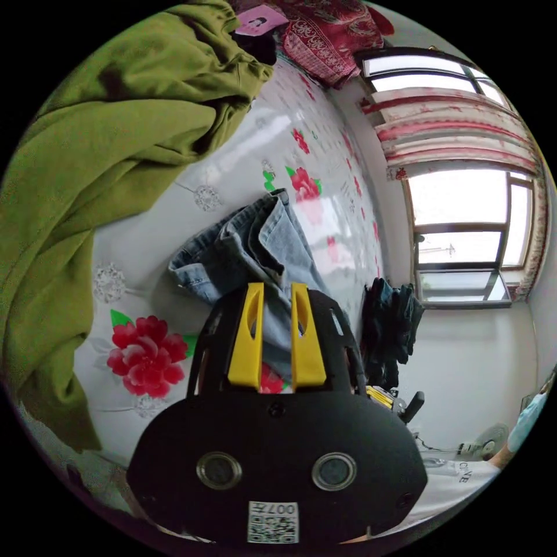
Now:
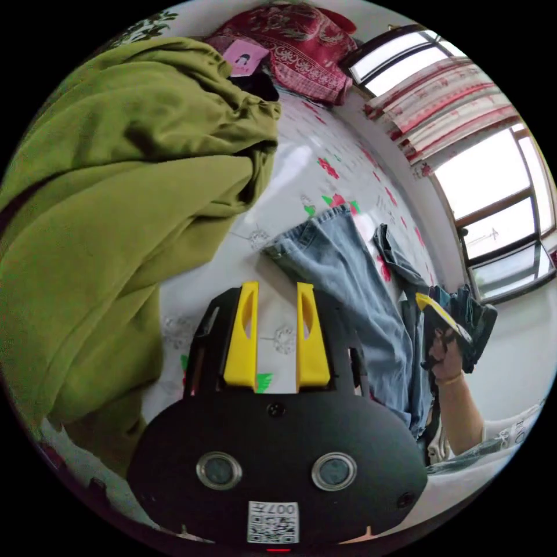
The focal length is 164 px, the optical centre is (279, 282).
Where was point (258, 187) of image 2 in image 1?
[216, 140]
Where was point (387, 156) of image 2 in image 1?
[366, 148]
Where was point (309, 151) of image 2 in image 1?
[287, 121]
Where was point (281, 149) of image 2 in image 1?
[259, 113]
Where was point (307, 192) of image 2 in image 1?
[270, 159]
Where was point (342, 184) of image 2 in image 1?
[310, 160]
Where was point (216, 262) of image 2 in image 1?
[155, 212]
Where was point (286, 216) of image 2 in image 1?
[240, 176]
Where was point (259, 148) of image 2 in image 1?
[229, 102]
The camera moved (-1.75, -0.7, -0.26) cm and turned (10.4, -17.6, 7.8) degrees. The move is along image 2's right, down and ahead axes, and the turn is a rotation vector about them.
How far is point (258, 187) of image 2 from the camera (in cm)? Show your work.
Match in image 1: (216, 140)
Lens distortion: too large to triangulate
Depth ≈ 19.3 cm
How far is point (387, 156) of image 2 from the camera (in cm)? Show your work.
Match in image 1: (366, 148)
Lens distortion: too large to triangulate
Depth ≈ 111.5 cm
